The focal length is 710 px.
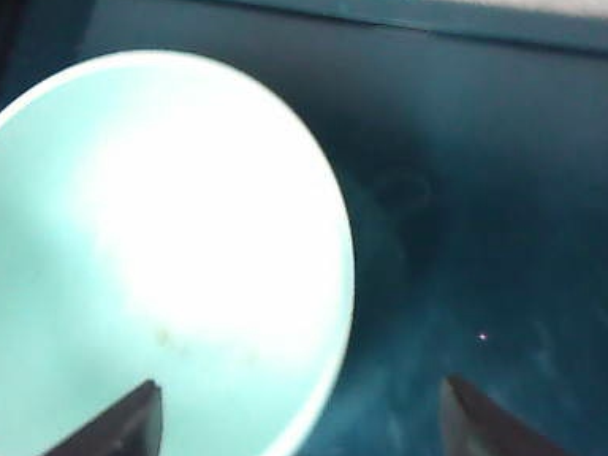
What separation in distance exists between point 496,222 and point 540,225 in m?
0.01

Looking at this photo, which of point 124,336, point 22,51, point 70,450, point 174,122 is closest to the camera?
point 70,450

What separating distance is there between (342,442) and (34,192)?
12.0cm

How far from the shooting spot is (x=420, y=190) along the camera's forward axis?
22.4 centimetres

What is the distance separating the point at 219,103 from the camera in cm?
19.4

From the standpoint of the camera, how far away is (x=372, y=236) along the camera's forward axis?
0.23m

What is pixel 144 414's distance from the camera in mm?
110

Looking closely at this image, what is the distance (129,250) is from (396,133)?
0.316ft

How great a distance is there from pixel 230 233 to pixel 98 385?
6.4 cm

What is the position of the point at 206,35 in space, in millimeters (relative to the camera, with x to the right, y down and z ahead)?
(-34, -67, 249)

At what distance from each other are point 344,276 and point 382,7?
0.351 feet

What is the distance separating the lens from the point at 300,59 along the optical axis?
0.787 ft

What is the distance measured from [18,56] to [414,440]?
0.642 ft

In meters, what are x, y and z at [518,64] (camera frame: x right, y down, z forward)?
(0.066, -0.051, 0.223)

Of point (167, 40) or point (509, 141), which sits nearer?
point (509, 141)

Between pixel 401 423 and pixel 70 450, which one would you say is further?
pixel 401 423

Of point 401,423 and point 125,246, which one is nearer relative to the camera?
point 401,423

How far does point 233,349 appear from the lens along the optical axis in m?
0.23

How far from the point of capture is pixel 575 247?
211 millimetres

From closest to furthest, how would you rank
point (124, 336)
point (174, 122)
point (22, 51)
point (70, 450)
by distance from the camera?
point (70, 450), point (174, 122), point (124, 336), point (22, 51)

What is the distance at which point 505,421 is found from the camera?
103 mm

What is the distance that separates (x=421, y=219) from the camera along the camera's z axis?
22.3 cm

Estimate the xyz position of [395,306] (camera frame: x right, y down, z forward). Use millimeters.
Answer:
(28, 24, 221)
